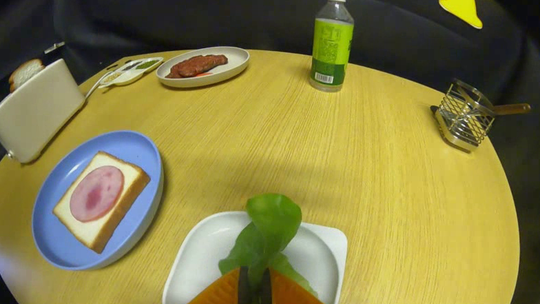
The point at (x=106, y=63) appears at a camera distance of 74.7 cm.
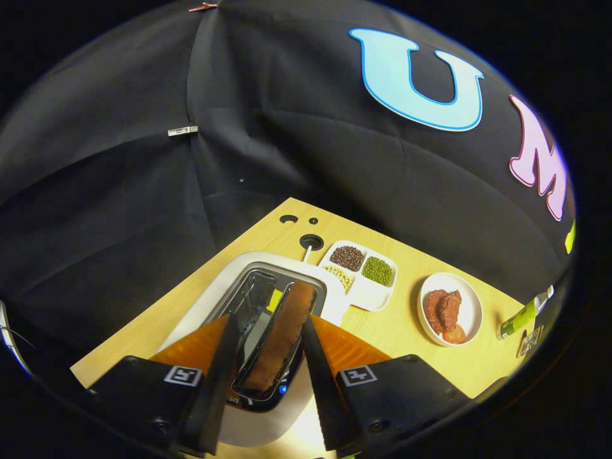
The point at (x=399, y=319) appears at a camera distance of 32.5 cm.
